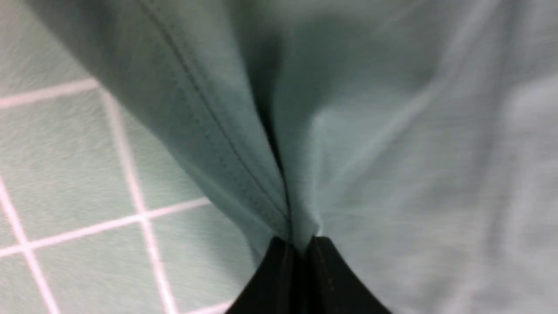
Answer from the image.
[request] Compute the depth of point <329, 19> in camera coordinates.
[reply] 12.0 cm
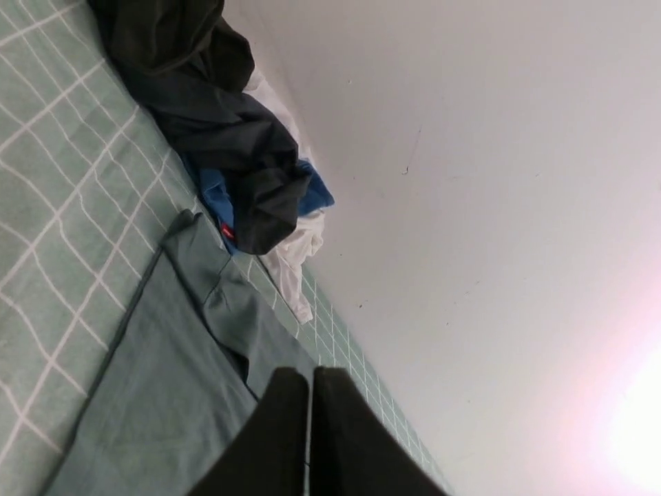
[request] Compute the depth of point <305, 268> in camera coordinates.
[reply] 84.1 cm
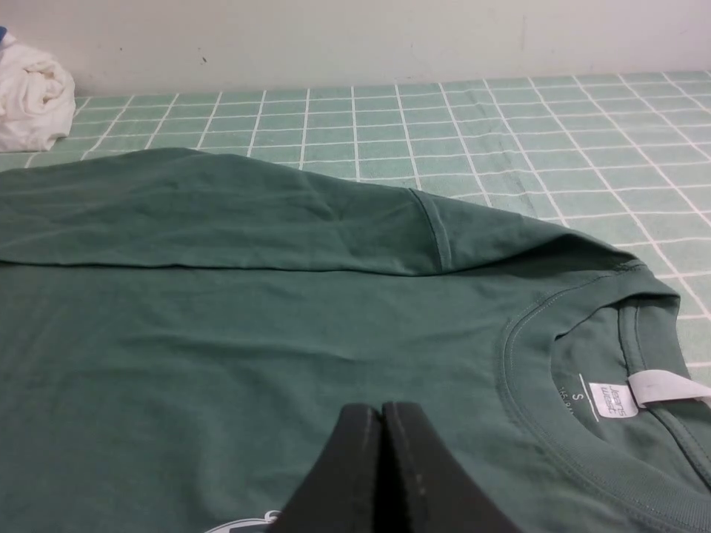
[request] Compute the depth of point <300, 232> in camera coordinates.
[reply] 46.6 cm
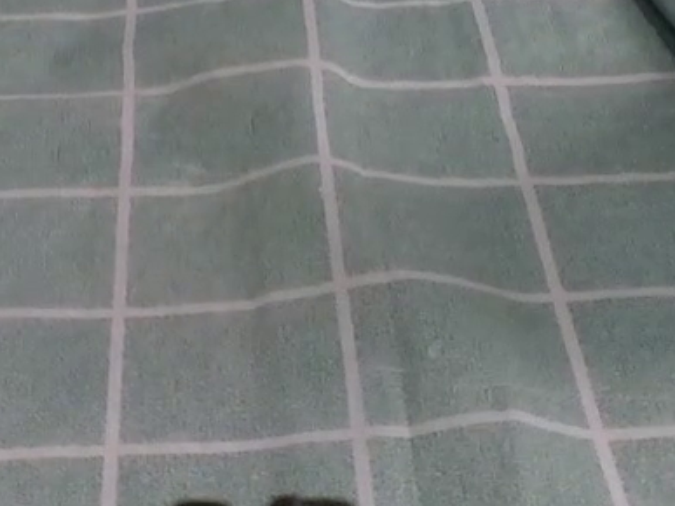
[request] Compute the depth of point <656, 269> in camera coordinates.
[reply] 34.3 cm
